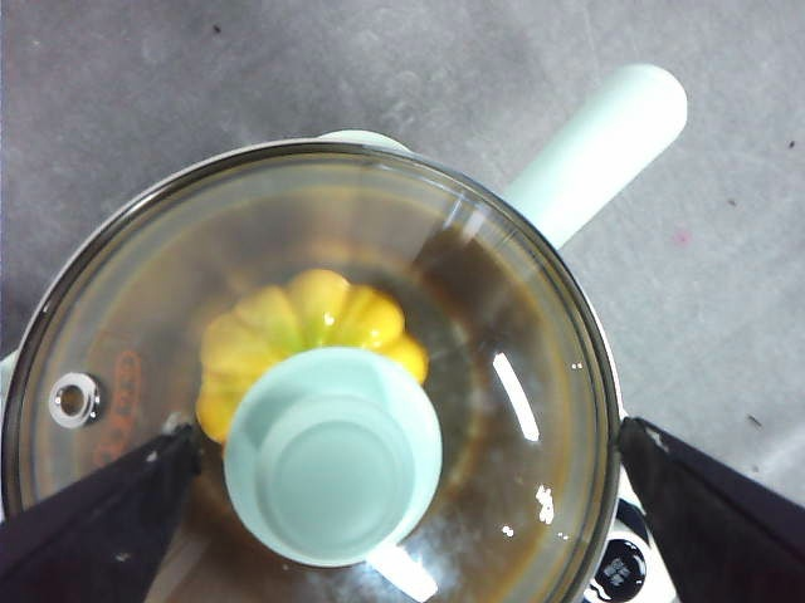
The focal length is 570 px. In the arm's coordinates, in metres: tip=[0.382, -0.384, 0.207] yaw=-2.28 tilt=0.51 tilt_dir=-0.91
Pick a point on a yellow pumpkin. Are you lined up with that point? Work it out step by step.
Yellow pumpkin: pixel (313, 320)
Where the gripper would land: (416, 439)
Error right in the image ≈ -0.024 m
Error up in the image ≈ 0.028 m
Image right, in the arm's axes = (cos(yaw), sin(yaw)) = (cos(-2.28), sin(-2.28)) = (-0.651, -0.759)
Image up, in the arm's axes = (-sin(yaw), cos(yaw)) = (0.759, -0.651)
Move = error right · image right + error up · image up = -0.024 · (-0.651, -0.759) + 0.028 · (0.759, -0.651) = (0.037, 0.000) m
Target = tip + move = (0.382, -0.384) + (0.037, 0.000) = (0.419, -0.384) m
Length of the move = √(0.037² + 0.000²) = 0.037 m
Lined up (within 0.02 m)? 0.037 ≥ 0.02, so no
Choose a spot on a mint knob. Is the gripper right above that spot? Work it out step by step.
Mint knob: pixel (332, 452)
Where the gripper would land: (416, 439)
Error right in the image ≈ -0.018 m
Error up in the image ≈ -0.001 m
Image right, in the arm's axes = (cos(yaw), sin(yaw)) = (cos(-2.28), sin(-2.28)) = (-0.651, -0.759)
Image up, in the arm's axes = (-sin(yaw), cos(yaw)) = (0.759, -0.651)
Move = error right · image right + error up · image up = -0.018 · (-0.651, -0.759) + (-0.001) · (0.759, -0.651) = (0.011, 0.014) m
Target = tip + move = (0.382, -0.384) + (0.011, 0.014) = (0.393, -0.370) m
Length of the move = √(0.011² + 0.014²) = 0.018 m
Lined up (within 0.02 m)? 0.018 < 0.02, so yes
